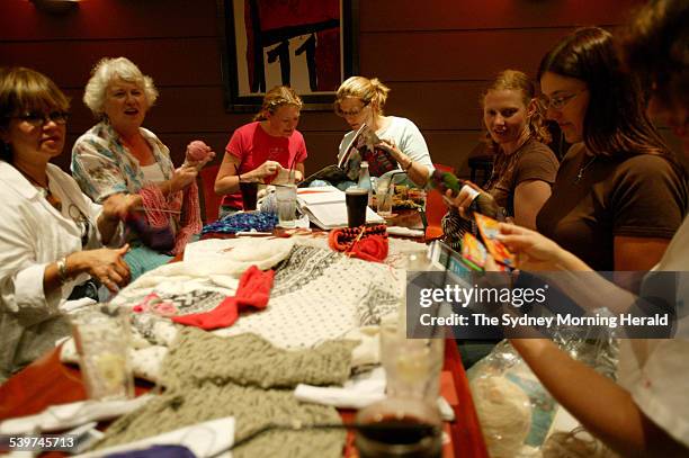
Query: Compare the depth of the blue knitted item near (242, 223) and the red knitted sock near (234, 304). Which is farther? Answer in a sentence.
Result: Of the blue knitted item near (242, 223) and the red knitted sock near (234, 304), the more distant from the viewpoint is the blue knitted item.
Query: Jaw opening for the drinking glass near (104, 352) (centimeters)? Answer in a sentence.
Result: The span of the drinking glass near (104, 352) from edge to edge is 8 cm.
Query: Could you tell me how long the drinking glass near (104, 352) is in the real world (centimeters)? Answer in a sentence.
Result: Measured along its longest side, the drinking glass near (104, 352) is about 16 cm.
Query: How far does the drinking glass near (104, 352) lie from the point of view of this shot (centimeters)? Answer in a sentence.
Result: Seen from the camera, the drinking glass near (104, 352) lies at a depth of 102 cm.
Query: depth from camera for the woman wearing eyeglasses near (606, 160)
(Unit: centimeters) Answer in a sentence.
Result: From where the picture was taken, the woman wearing eyeglasses near (606, 160) is about 144 cm away.
